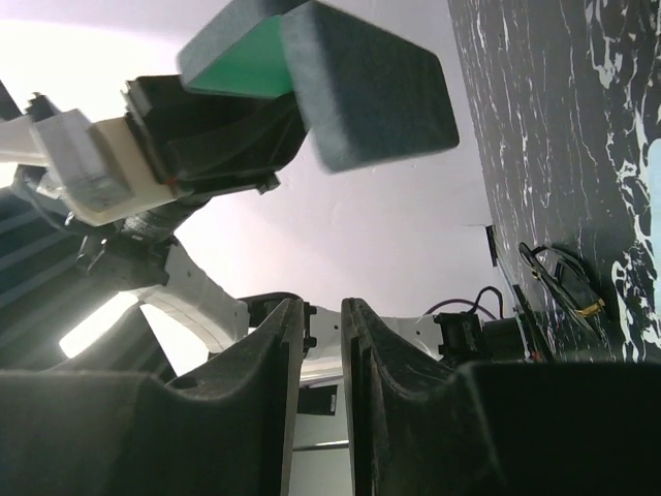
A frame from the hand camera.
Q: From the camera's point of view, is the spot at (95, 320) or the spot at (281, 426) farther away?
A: The spot at (95, 320)
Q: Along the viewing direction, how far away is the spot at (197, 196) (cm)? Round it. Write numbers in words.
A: Twenty-six centimetres
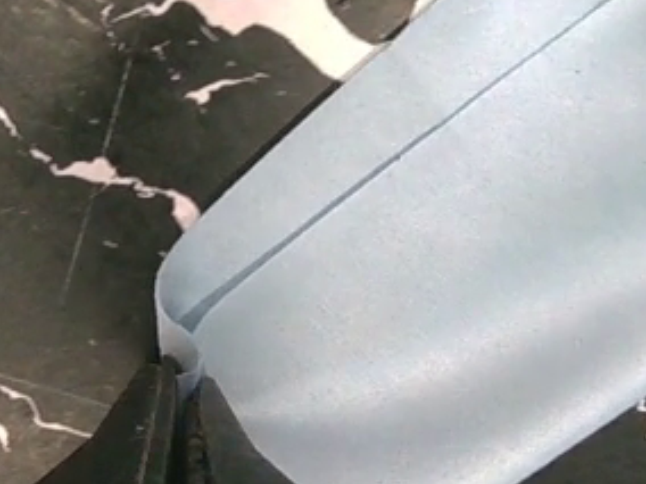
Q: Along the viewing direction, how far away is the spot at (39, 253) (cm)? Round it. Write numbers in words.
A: Fourteen centimetres
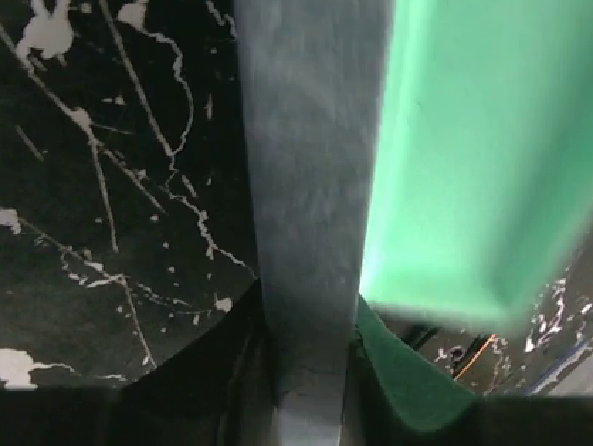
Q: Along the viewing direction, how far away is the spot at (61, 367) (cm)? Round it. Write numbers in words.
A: Seventeen centimetres
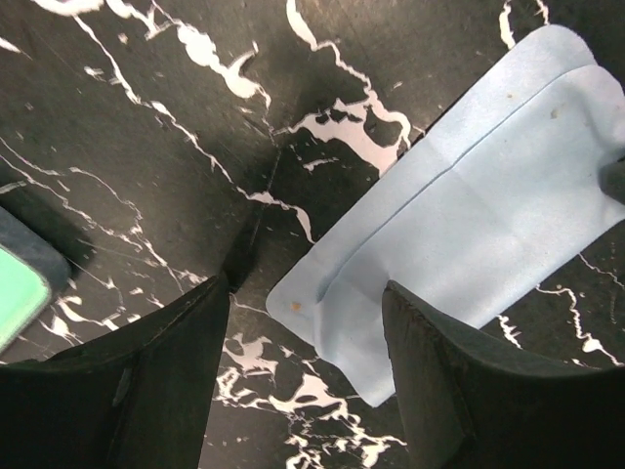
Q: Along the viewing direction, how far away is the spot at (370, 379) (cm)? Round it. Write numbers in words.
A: Seventeen centimetres
